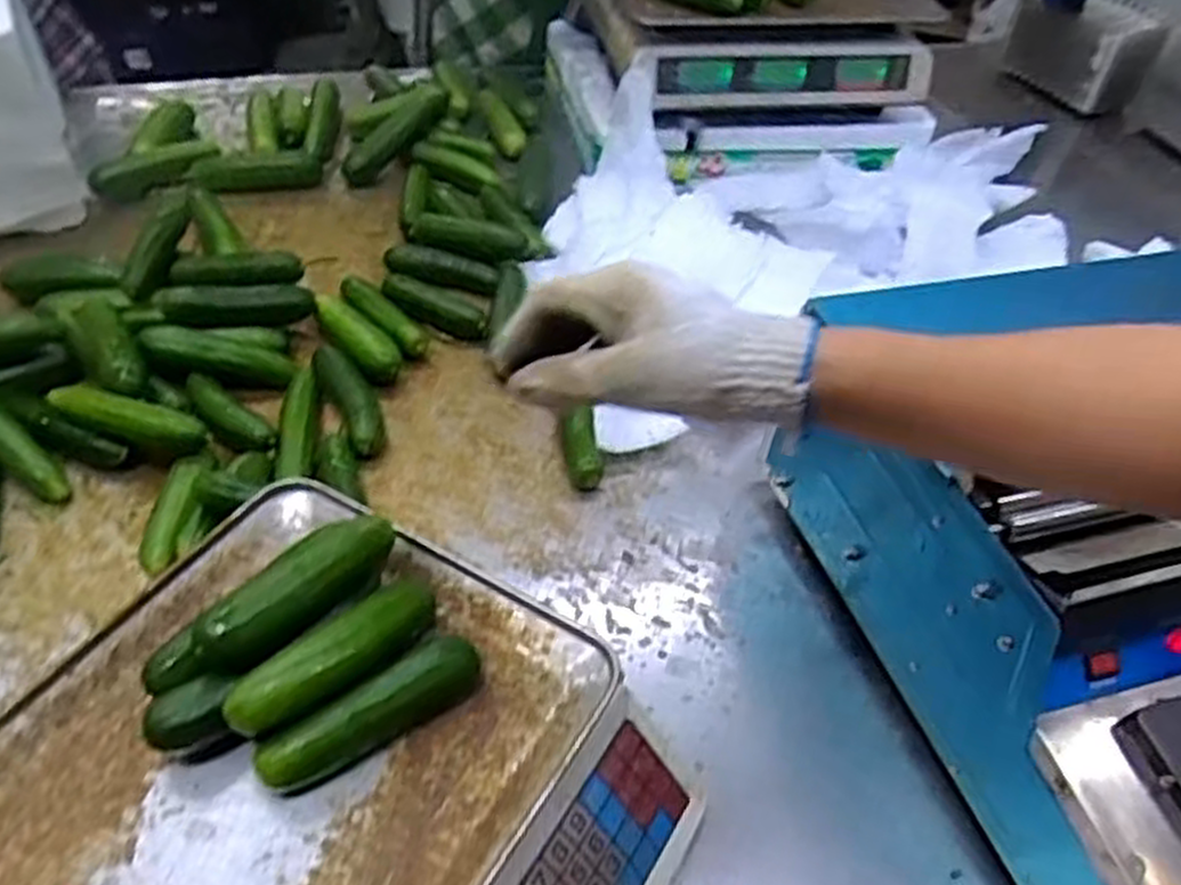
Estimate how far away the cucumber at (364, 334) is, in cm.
78.9
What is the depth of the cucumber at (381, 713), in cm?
44.6
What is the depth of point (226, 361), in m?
0.744
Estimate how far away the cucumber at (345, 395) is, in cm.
74.5
